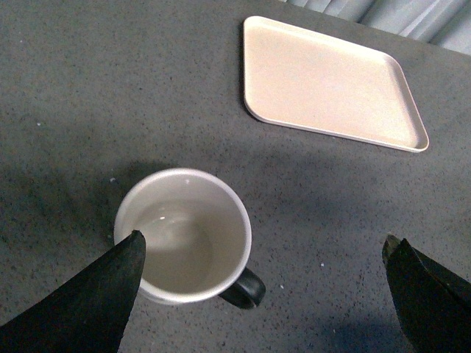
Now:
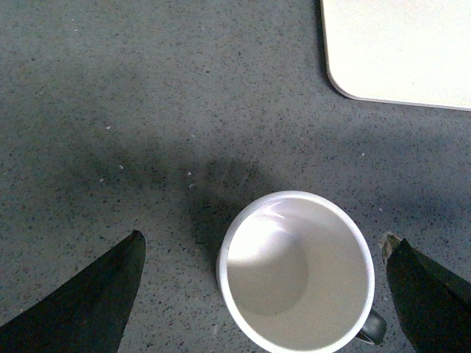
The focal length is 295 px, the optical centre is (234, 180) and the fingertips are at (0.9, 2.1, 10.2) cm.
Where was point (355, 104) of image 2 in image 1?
[266, 127]
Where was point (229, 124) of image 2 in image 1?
[155, 132]
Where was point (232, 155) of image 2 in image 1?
[154, 157]
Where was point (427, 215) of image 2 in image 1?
[321, 218]
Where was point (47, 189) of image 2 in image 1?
out of view
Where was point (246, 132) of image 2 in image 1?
[169, 139]
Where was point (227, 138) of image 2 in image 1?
[151, 143]
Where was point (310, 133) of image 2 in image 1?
[226, 145]
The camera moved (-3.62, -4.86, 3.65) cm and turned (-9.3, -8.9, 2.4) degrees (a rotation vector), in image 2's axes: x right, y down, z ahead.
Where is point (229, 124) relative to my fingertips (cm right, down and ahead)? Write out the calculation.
Same point in image 1: (155, 132)
Lens distortion: small
With the camera's turn undone = (155, 132) rotated by (9.3, 8.9, -2.4) degrees = (198, 86)
Shift in y = 86 - 124 = -38 px
Pixels from centre = 86 - 180 = -94 px
Depth = (focal length * move down - pixels from centre * move ahead) / shift = (295 * (-4.86) - (-94) * 3.65) / (-38) = (-1433.7 - (-343.1)) / (-38) = -1090.6 / (-38) = 28.7 cm
Right of the camera = (x - centre x) * depth / focal length = (229 - 234) * 28.7 / 295 = -0.5 cm
Down from the camera = (y - centre y) * depth / focal length = (124 - 180) * 28.7 / 295 = -5.4 cm
From the fingertips = (right, down, depth) - fingertips = (-0.5, -5.4, 28.7) - (0.9, 2.1, 10.2) = (-1.4, -7.5, 18.5) cm
Between the fingers? no
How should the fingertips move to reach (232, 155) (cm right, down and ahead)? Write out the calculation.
Same point in image 1: (154, 157)
Lens distortion: small
With the camera's turn undone = (154, 157) rotated by (9.3, 8.9, -2.4) degrees = (198, 112)
Shift in y = 112 - 155 = -43 px
Pixels from centre = 112 - 180 = -68 px
Depth = (focal length * move down - pixels from centre * move ahead) / shift = (295 * (-4.86) - (-68) * 3.65) / (-43) = (-1433.7 - (-248.2)) / (-43) = -1185.5 / (-43) = 27.6 cm
Right of the camera = (x - centre x) * depth / focal length = (232 - 234) * 27.6 / 295 = -0.2 cm
Down from the camera = (y - centre y) * depth / focal length = (155 - 180) * 27.6 / 295 = -2.3 cm
From the fingertips = (right, down, depth) - fingertips = (-0.2, -2.3, 27.6) - (0.9, 2.1, 10.2) = (-1.1, -4.4, 17.4) cm
Between the fingers? no
